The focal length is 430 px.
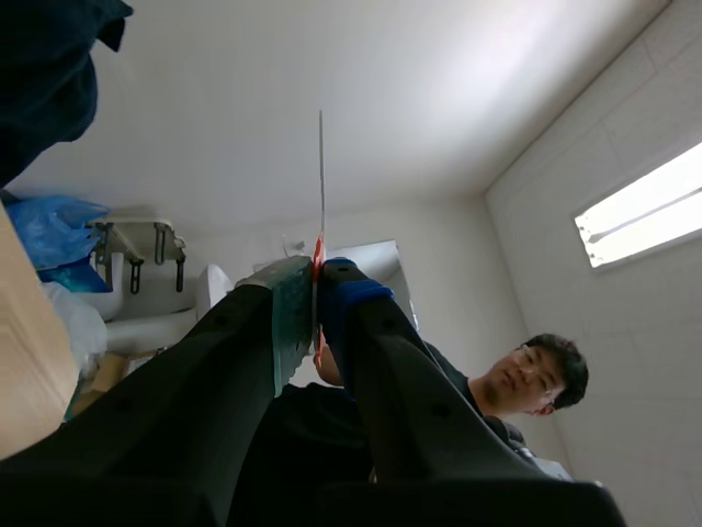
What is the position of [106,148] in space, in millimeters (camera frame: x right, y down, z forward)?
(-928, -416, 1571)

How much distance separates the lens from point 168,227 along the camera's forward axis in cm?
205.2

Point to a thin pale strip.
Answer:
(320, 187)

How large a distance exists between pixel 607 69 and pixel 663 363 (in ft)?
3.979

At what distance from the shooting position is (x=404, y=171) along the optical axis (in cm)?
230.4

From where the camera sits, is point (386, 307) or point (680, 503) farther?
point (680, 503)

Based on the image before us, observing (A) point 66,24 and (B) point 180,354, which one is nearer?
(B) point 180,354

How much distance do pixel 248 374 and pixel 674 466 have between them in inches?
90.35

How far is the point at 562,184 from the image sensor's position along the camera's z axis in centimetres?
210.5

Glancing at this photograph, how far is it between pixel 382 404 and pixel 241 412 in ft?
0.096

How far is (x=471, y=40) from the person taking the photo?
1428 mm

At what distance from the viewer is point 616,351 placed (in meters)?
1.950

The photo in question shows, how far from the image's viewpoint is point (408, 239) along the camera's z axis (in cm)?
274.7

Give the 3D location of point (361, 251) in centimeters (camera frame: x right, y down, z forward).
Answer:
(2.4, -5.9, 272.3)

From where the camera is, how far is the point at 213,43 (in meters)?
1.232

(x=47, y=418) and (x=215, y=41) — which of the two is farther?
(x=215, y=41)

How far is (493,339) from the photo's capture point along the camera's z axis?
2661 mm

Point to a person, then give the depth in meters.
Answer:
(538, 379), 0.979 meters

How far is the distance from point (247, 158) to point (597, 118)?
4.947 feet
